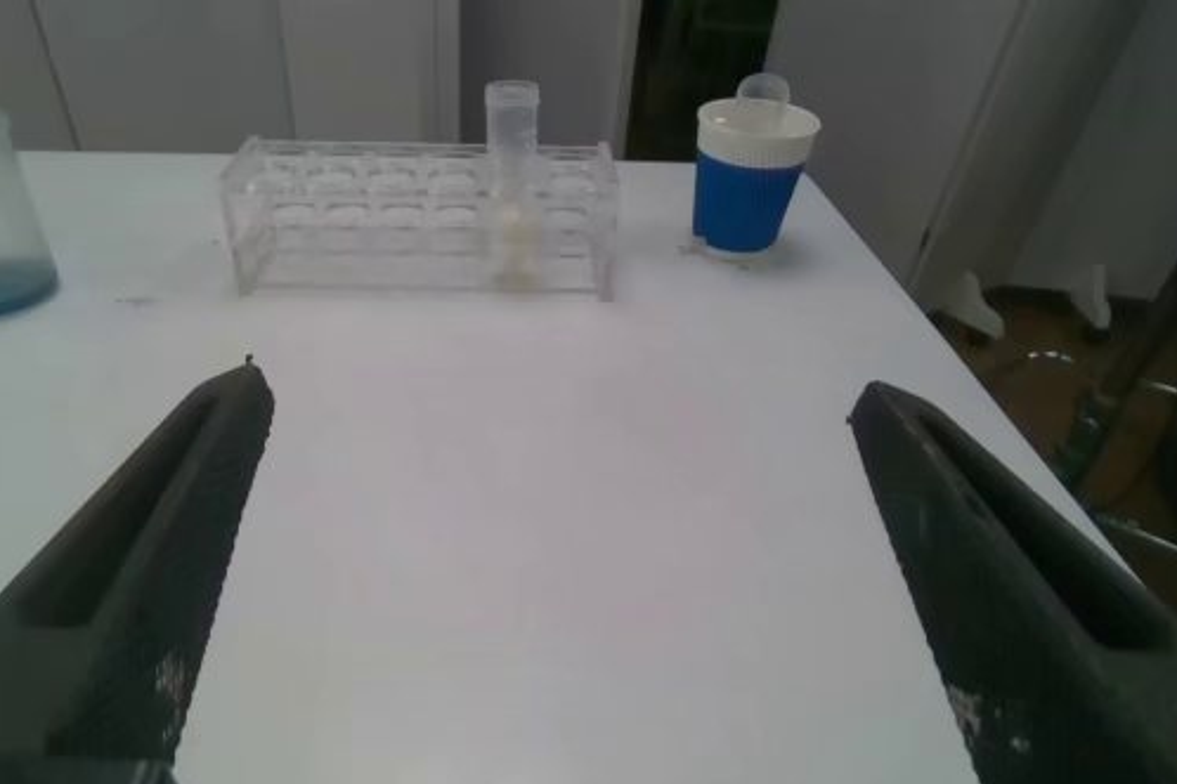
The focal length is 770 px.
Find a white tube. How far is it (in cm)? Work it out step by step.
Position in the image: (514, 175)
Edge pixels: (511, 81), (515, 291)
Size in pixels = √((515 − 511)² + (291 − 81)²) = 210 px
Physical size ≈ 12.4 cm
Distance = focal length × physical size / size in pixels = 770 × 12.4 / 210 = 45.5 cm
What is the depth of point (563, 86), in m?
1.212
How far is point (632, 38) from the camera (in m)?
1.131
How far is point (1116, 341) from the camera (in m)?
1.720
